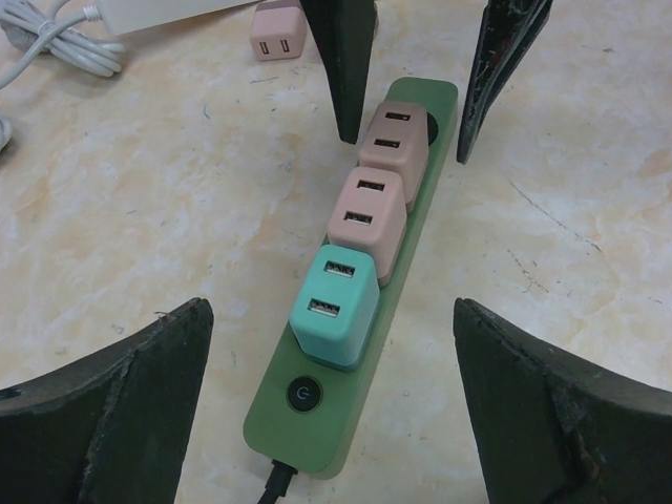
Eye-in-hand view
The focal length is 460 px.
- With one ping from a sonar on the camera, would it pick up the echo off the small pink block near x=278, y=21 before the one off the teal plug?
= no
- A laser rangefinder at the camera fires one pulse that strikes both the small pink block near x=278, y=21 and the teal plug. Does the reflection off the small pink block near x=278, y=21 come back later?
= yes
